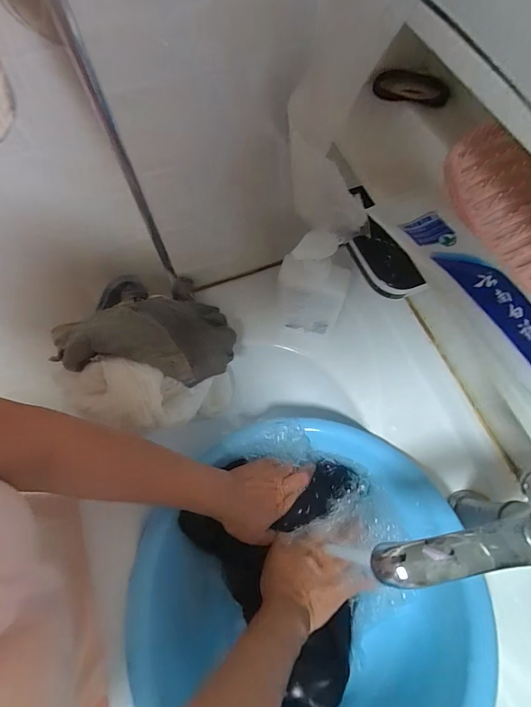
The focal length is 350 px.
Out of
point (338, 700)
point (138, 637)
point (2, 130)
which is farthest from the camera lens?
point (138, 637)

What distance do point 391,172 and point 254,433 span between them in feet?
1.127

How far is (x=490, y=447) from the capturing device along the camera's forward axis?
404mm

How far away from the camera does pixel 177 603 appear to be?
16.73 inches

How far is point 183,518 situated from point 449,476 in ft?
1.087

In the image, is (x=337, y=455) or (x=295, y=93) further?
(x=337, y=455)

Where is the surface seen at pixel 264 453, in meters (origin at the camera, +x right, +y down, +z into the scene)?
(-0.001, 0.136, 0.477)

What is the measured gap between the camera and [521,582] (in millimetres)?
380

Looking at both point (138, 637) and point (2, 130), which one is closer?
point (2, 130)

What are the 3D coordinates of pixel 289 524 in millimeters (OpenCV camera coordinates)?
(31, 219, 450)

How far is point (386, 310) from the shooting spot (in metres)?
0.486

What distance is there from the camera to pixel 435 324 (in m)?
0.455

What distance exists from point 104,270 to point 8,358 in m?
0.234

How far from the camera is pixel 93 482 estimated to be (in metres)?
0.321

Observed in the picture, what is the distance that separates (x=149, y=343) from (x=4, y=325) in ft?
0.963

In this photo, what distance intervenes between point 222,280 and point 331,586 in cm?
41.7

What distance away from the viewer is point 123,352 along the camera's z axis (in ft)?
1.300

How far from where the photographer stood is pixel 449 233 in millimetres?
245

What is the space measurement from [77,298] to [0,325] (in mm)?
122

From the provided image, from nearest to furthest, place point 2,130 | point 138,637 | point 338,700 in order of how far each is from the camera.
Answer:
point 2,130 → point 338,700 → point 138,637

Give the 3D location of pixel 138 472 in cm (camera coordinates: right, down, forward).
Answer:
(-12.3, 11.5, 33.9)

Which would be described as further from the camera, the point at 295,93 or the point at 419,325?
the point at 419,325

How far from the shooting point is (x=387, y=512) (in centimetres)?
44.0
